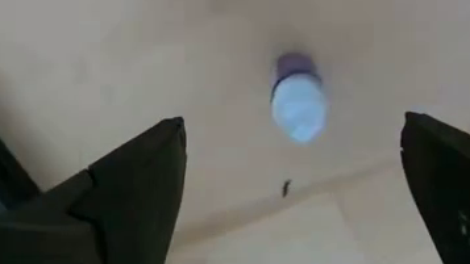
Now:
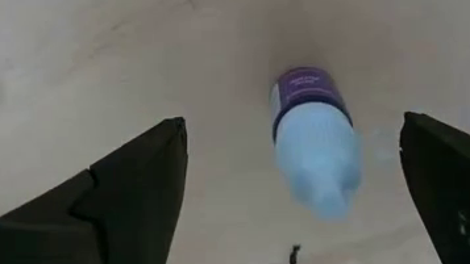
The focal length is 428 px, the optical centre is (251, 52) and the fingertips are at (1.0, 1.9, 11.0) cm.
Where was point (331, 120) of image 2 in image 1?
[310, 86]
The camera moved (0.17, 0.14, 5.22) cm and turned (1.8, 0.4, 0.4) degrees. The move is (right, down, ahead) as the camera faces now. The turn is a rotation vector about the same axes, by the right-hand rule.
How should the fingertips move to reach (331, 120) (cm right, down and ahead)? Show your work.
Match in image 1: (310, 86)
Lens distortion: small
Corrected for the turn = (310, 86) rotated by (-1.8, -0.4, -0.4) degrees = (307, 99)
Disparity in x = 307 - 331 = -24 px
Pixels from centre = 307 - 251 = 56 px
Depth = (focal length × move right - pixels from centre × move ahead) / disparity = (428 × 0.17 - 56 × 5.22) / (-24) = (72.76 - 292.32) / (-24) = -219.56 / (-24) = 9.1 cm
Right of the camera = (x - centre x) × depth / focal length = (331 - 251) × 9.1 / 428 = 1.7 cm
Down from the camera = (y - centre y) × depth / focal length = (120 - 52) × 9.1 / 428 = 1.4 cm
From the fingertips = (right, down, depth) - fingertips = (1.7, 1.4, 9.1) - (1.0, 1.9, 11.0) = (0.7, -0.5, -1.9) cm
Between the fingers? maybe
